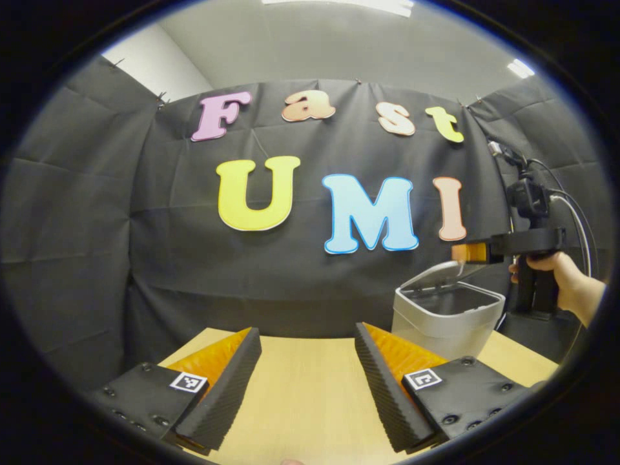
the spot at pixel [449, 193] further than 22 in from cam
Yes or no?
Yes
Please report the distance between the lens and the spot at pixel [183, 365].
7.3 cm
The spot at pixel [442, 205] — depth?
69.4 cm
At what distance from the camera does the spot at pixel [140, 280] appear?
69.2 cm
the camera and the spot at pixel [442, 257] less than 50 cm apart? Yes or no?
No
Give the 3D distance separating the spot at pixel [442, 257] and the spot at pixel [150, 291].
125.7 cm
